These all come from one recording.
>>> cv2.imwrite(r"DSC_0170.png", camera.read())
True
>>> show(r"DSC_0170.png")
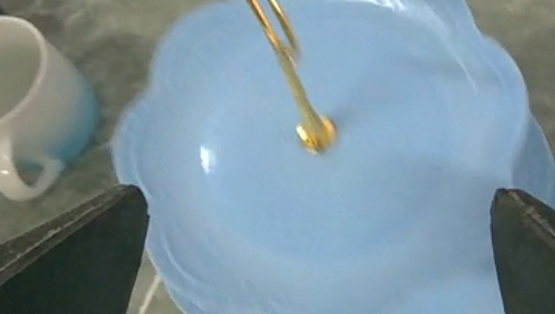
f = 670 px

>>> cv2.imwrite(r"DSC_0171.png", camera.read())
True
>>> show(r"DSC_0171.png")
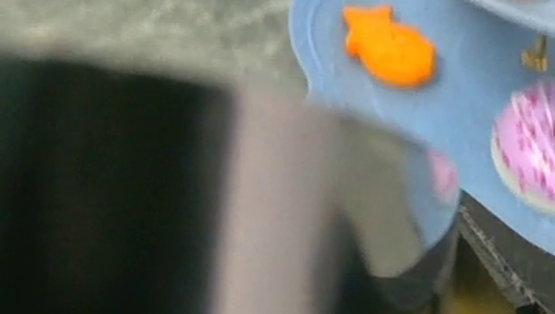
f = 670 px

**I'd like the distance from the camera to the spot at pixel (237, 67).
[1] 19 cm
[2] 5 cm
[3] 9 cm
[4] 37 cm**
4

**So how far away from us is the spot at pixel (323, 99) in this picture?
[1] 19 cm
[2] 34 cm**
2

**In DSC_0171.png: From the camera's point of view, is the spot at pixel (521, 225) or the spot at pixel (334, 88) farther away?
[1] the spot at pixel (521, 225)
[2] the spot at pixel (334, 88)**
2

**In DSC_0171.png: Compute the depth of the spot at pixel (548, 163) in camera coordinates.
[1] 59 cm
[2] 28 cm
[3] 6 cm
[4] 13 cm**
2

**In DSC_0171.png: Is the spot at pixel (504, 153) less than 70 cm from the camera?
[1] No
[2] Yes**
2

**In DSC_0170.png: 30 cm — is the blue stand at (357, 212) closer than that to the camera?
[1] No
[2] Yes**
2

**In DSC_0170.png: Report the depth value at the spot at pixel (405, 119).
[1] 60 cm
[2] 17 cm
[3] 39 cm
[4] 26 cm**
4

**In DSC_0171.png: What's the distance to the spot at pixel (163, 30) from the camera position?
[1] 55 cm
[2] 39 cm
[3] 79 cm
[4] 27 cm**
2

